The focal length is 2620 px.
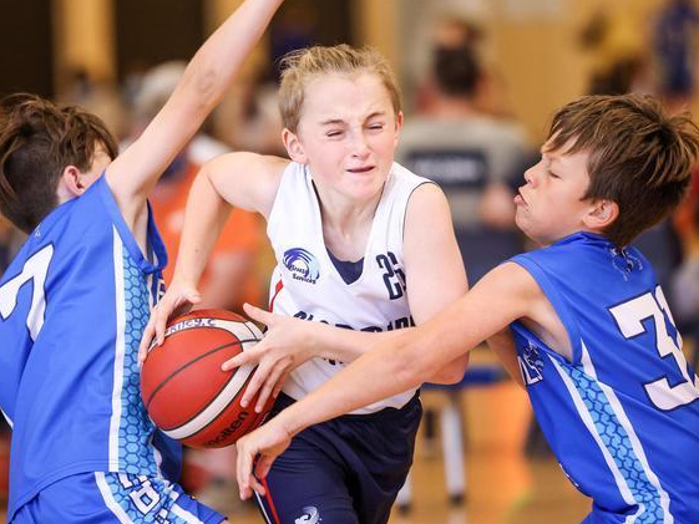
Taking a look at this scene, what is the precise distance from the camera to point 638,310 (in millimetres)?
5374

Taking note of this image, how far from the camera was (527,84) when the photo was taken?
3375cm

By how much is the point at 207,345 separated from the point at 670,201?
41.2 inches

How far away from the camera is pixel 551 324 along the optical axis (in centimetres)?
526

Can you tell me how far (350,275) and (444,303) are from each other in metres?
0.32

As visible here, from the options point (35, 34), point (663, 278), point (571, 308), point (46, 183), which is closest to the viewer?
point (571, 308)

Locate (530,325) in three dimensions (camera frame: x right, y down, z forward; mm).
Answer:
(373, 131, 5399)

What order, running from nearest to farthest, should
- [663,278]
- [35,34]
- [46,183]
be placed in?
[46,183] → [663,278] → [35,34]

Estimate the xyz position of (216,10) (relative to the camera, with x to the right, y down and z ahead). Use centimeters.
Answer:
(-165, -311, 3238)

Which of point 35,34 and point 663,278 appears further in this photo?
point 35,34

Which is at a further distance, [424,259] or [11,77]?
[11,77]

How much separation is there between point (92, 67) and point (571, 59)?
744cm

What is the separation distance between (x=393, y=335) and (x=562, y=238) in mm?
522

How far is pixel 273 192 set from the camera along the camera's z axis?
242 inches

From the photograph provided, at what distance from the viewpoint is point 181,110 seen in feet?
19.2

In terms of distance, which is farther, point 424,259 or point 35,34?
point 35,34

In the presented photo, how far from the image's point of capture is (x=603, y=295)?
531 cm

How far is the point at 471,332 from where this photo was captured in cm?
515

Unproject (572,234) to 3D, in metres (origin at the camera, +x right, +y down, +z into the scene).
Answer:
(0.47, -0.06, 5.52)

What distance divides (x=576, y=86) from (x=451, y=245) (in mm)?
27896

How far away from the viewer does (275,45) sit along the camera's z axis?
92.8 ft

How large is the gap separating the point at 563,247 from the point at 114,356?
1.04 m

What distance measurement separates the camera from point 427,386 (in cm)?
1160
